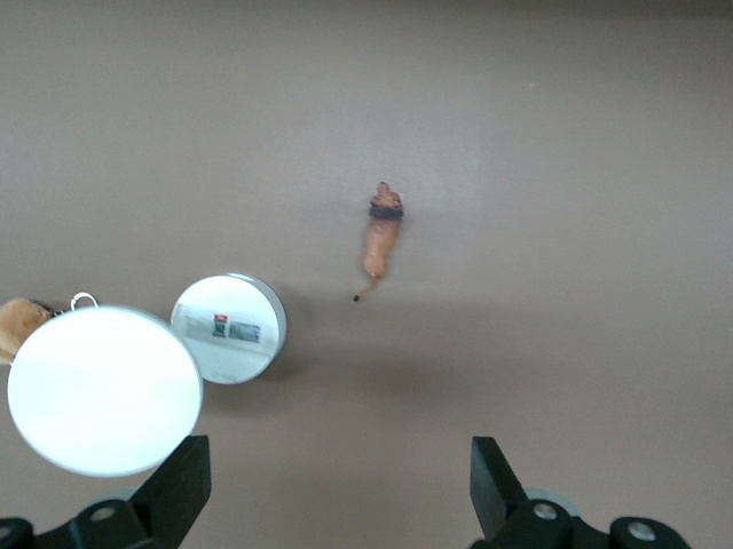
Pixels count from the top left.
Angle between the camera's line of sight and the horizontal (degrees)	83 deg
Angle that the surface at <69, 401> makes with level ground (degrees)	8 deg
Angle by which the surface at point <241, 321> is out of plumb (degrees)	83 deg
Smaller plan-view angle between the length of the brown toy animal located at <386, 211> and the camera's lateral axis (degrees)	76 deg
